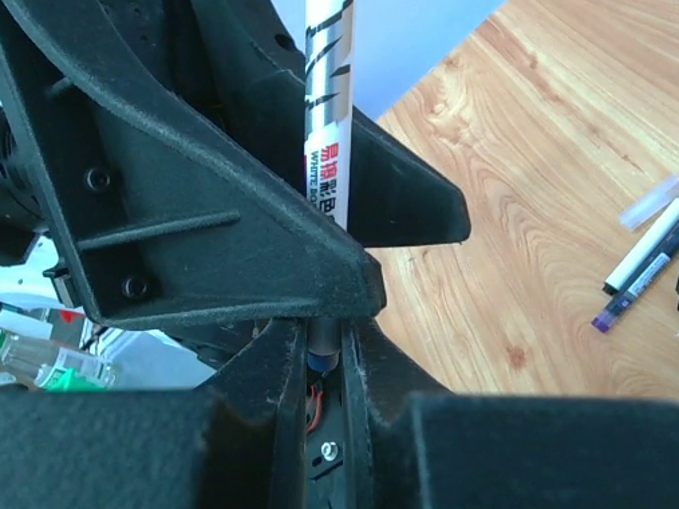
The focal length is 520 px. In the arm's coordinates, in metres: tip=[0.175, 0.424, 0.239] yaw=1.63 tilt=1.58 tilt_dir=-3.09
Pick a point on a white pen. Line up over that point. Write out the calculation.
White pen: pixel (678, 208)
Where the gripper would land: (308, 300)
Offset right in the image ≈ 0.096 m
Offset up in the image ≈ 0.132 m
Image right, in the arm's axes = (cos(yaw), sin(yaw)) = (cos(1.63), sin(1.63)) = (-0.059, 0.998)
Image up, in the arm's axes = (-sin(yaw), cos(yaw)) = (-0.998, -0.059)
Move = offset right · image right + offset up · image up = 0.096 · (-0.059, 0.998) + 0.132 · (-0.998, -0.059) = (-0.137, 0.088) m
Goal = tip + move = (0.175, 0.424) + (-0.137, 0.088) = (0.038, 0.512) m
Length of the move = √((-0.137)² + 0.088²) = 0.163 m
Lined up to begin with (within 0.02 m)? 0.163 ≥ 0.02, so no
